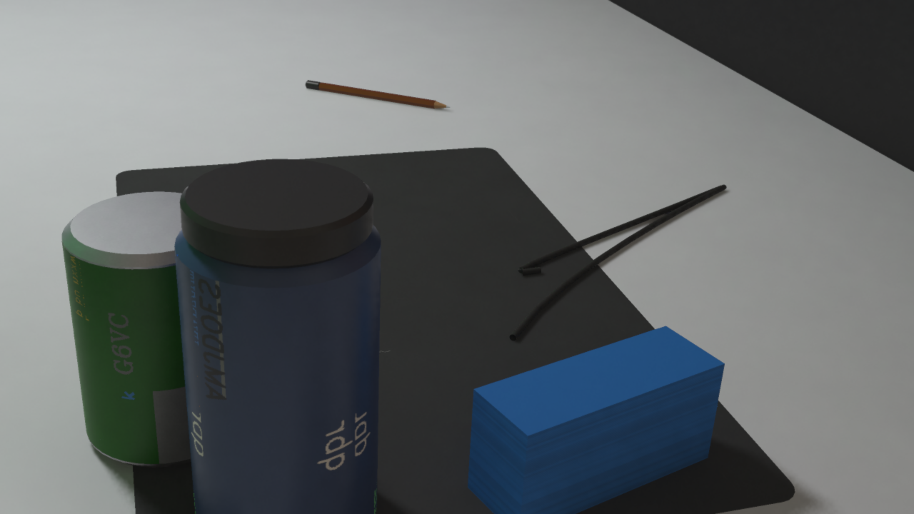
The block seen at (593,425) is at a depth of 0.471 m.
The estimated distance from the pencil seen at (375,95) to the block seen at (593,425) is 0.577 m.
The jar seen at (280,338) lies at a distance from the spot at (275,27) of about 0.860 m.
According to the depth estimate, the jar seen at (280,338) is 0.396 m from the camera.
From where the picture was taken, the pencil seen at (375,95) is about 0.990 m away.
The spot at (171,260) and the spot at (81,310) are 0.051 m apart.
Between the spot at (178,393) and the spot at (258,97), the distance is 0.540 m.
